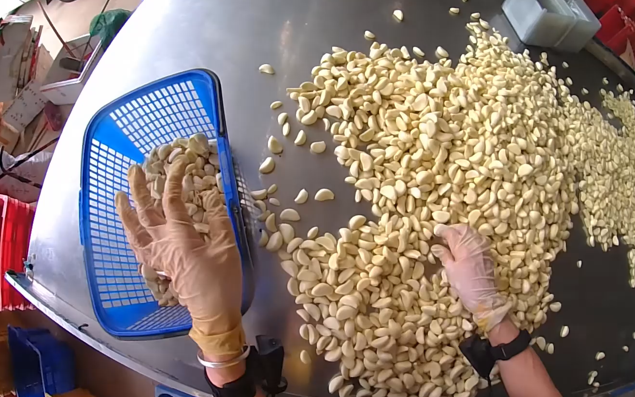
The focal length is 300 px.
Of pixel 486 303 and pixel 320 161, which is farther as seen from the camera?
pixel 320 161

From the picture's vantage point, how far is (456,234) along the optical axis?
0.407 meters

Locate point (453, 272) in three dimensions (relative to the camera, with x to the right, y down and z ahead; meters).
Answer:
(0.198, 0.108, 0.394)

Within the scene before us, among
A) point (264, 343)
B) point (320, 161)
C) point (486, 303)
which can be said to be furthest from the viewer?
point (320, 161)

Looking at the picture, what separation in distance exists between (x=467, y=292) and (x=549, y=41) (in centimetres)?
79.8

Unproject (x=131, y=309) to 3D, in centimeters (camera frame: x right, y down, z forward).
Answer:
(-27.5, 15.3, 34.6)

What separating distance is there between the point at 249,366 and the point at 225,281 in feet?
0.373

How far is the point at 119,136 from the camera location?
0.405 meters

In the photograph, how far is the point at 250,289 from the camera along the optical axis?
0.300 m

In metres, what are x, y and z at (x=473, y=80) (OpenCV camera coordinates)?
(0.317, -0.252, 0.522)

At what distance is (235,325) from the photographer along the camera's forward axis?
0.246 metres

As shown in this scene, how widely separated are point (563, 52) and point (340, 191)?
90.5cm

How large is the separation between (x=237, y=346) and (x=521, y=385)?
0.383 m

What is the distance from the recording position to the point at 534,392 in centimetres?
26.1

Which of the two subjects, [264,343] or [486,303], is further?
[486,303]

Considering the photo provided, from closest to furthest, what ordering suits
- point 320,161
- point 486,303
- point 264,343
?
point 264,343 < point 486,303 < point 320,161

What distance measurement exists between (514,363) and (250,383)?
0.356 m

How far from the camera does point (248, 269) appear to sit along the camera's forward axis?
30.0cm

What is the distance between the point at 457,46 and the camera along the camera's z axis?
612 millimetres

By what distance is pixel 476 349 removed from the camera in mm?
346

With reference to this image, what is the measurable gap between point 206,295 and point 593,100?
1.164 meters

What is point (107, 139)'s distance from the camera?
388 millimetres
